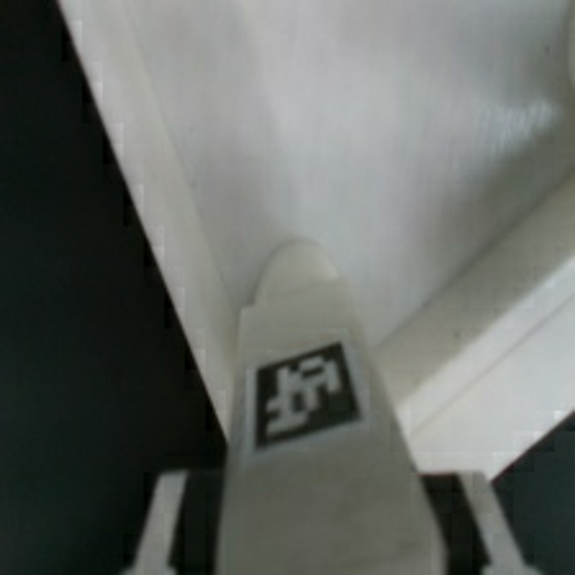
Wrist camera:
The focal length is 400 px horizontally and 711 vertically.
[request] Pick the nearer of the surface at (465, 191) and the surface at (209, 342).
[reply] surface at (209, 342)
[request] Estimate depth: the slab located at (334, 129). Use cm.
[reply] 13.3
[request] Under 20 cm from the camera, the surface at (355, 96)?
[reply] Yes
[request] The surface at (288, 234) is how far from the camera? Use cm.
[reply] 13.8
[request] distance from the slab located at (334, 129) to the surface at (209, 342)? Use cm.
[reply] 5.6
